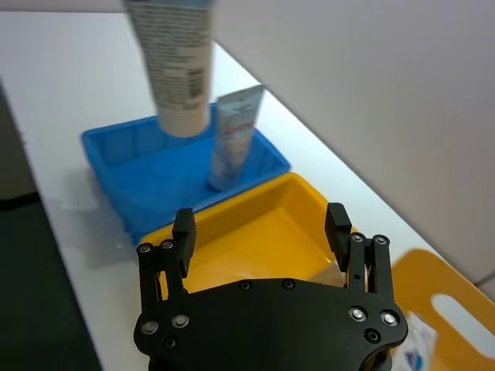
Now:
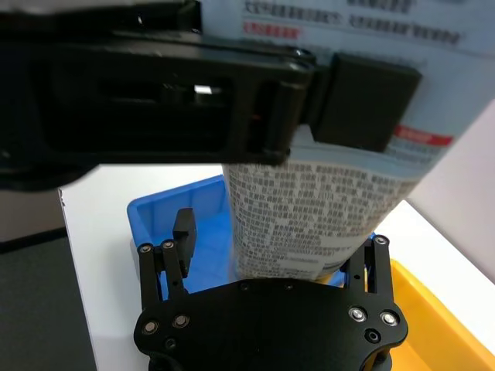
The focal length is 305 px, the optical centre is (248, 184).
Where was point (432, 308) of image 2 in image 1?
[316, 204]
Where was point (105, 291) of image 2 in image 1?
[67, 207]
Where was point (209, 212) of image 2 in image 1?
[153, 149]
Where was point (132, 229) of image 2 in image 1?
[86, 153]
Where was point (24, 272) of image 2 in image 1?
out of view
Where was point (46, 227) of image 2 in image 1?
[4, 195]
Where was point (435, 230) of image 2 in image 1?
[343, 167]
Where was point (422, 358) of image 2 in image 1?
[312, 244]
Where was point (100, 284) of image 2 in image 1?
[63, 202]
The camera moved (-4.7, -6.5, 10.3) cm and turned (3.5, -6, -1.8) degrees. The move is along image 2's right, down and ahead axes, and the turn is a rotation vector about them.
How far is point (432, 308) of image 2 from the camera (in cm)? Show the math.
Match in image 1: (316, 204)
Lens distortion: small
Without the rotation = (316, 204) rotated by (-3.5, 6, 1.8) degrees = (350, 226)
Shift in x = 350 - 432 = -82 px
Pixels from centre = 350 - 248 = 102 px
Depth = (focal length × move right - pixels from centre × move ahead) / shift = (305 × (-4.7) - 102 × 10.3) / (-82) = (-1433.5 - 1050.6) / (-82) = -2484.1 / (-82) = 30.3 cm
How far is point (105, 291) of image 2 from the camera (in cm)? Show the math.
Match in image 1: (67, 207)
Lens distortion: small
Without the rotation = (67, 207) rotated by (-3.5, 6, 1.8) degrees = (106, 219)
Shift in y = 219 - 291 = -72 px
Pixels from centre = 219 - 184 = 35 px
Depth = (focal length × move down - pixels from centre × move ahead) / shift = (305 × (-6.5) - 35 × 10.3) / (-72) = (-1982.5 - 360.5) / (-72) = -2343 / (-72) = 32.5 cm
